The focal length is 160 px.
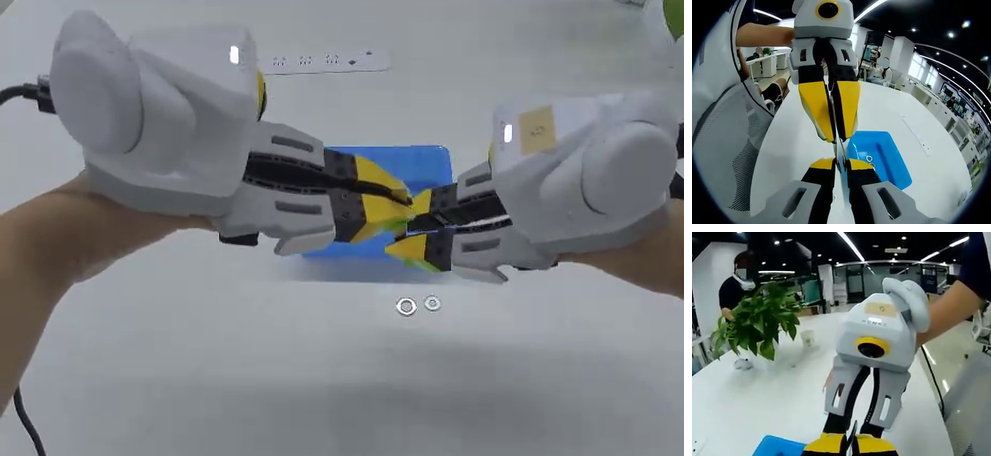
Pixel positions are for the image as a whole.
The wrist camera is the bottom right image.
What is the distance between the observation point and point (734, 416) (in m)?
0.36

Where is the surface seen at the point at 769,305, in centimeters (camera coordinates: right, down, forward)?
(-25.7, -14.2, 52.6)

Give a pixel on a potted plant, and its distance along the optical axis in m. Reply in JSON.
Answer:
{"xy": [757, 323], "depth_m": 0.464}

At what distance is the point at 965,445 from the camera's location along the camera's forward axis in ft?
0.64

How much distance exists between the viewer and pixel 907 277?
5307mm

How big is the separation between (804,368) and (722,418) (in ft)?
1.17

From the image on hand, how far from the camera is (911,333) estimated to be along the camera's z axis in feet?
0.43

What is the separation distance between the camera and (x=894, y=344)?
12.0 centimetres

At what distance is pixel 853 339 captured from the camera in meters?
0.13

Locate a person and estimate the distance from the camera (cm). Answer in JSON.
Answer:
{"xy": [741, 270], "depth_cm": 114.8}

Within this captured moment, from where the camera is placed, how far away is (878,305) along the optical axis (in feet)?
0.43

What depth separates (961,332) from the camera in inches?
121.34

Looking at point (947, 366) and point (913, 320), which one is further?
point (947, 366)

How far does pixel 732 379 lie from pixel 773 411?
14.12 inches

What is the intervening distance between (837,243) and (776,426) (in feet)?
17.12

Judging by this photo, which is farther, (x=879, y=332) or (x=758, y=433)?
(x=758, y=433)

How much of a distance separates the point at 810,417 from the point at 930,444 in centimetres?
27.8

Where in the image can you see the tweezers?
(851, 441)

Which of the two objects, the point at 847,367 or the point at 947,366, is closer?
the point at 847,367

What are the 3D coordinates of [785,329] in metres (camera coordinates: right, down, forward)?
(-0.203, -0.056, 0.561)
